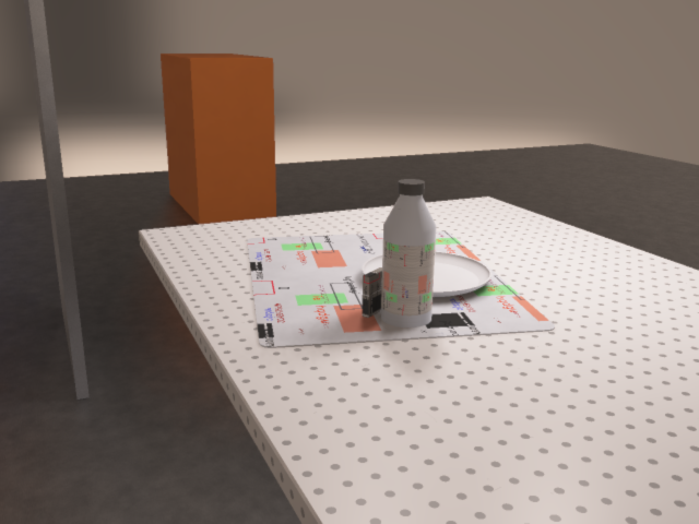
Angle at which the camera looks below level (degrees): 18
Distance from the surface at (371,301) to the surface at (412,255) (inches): 3.4
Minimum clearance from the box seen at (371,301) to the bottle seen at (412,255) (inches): 0.2
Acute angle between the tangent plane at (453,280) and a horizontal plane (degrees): 0
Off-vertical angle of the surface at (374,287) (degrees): 0
